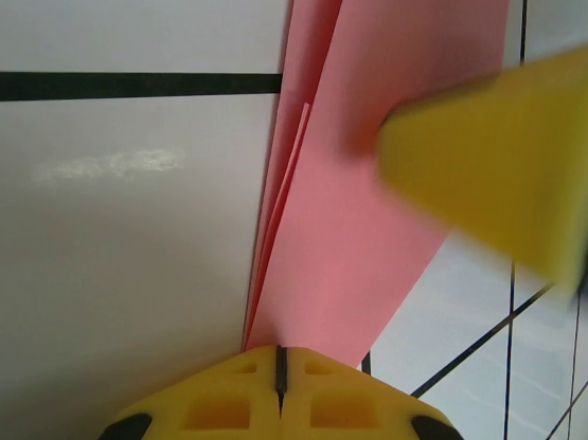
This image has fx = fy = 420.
Determine the left-right offset of the pink paper at (421, 23) from the fingertips. A rough figure will do. Spell it out. Thirty-nine millimetres right
wrist camera: gripper needs up or down to point at the pink paper at (421, 23)? Up
In gripper-forward terms, how far away is the pink paper at (421, 23) from the tips? A rough figure will do. Spell it out. Fifty-eight millimetres
